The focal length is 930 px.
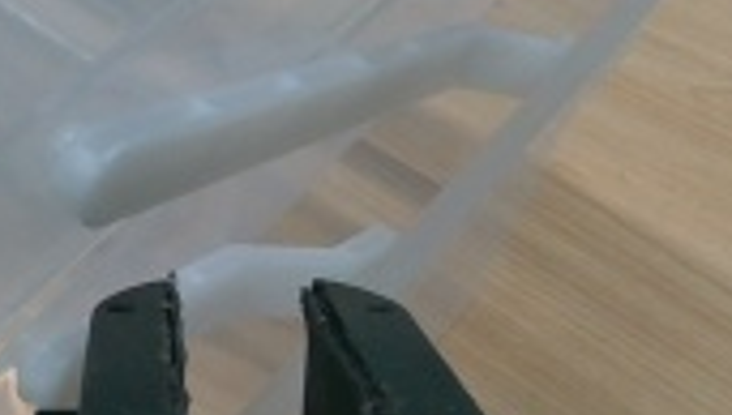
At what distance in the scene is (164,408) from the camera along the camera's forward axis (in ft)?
0.259

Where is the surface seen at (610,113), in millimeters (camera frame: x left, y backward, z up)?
(-70, -305, 27)

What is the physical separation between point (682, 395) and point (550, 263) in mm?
47

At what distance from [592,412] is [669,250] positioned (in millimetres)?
58

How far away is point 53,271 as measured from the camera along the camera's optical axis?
0.240 m

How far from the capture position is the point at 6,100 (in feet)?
0.900

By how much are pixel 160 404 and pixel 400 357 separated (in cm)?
2.4

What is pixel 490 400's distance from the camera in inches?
9.31

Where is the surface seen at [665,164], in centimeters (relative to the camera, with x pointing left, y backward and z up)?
(-8.3, -29.4, 1.1)

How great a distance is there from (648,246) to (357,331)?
0.195 meters

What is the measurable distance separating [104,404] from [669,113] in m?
0.259

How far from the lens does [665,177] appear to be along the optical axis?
0.291 metres

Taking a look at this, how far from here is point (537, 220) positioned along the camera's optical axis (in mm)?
275

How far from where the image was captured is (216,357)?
0.230 m

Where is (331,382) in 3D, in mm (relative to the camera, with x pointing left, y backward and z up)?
(3, -92, -17)

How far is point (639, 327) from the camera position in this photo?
257 mm

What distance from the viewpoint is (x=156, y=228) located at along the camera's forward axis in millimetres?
252
